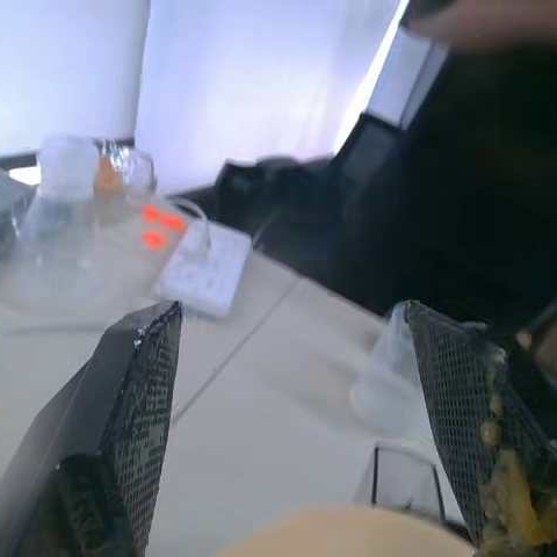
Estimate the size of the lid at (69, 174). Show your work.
Actual size ≈ 6.0 cm
Opposite edges: (69, 136), (69, 200)
Size in the image = 200 - 136 = 64 px
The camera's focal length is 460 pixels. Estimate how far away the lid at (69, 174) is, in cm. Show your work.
Depth = focal length · actual size / size in the image = 460 · 6.0 / 64 = 43.1 cm
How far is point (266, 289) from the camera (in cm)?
61.7
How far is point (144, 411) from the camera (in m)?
0.073
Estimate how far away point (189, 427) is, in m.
0.396
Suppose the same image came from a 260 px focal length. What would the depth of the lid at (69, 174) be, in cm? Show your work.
Depth = focal length · actual size / size in the image = 260 · 6.0 / 64 = 24.4 cm
